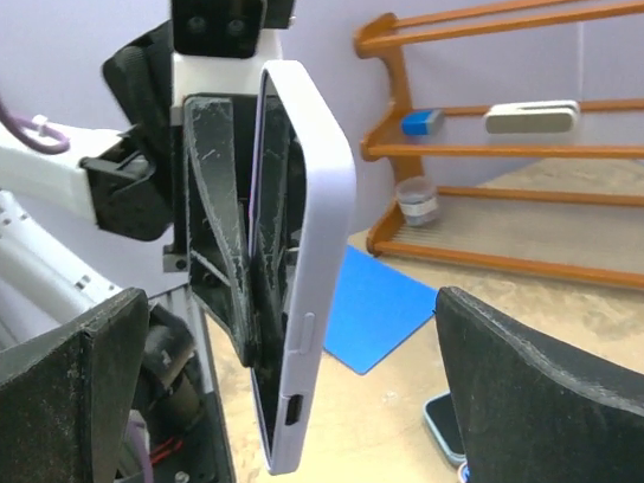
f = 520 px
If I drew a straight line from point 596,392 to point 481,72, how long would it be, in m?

About 0.836 metres.

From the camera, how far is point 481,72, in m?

Roughly 0.830 metres from the viewpoint.

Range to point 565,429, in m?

Its depth is about 0.080 metres.

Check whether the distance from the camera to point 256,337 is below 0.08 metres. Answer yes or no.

No

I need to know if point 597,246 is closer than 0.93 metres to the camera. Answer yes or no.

Yes

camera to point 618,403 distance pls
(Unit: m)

Point 618,403 sits about 0.070 metres away.

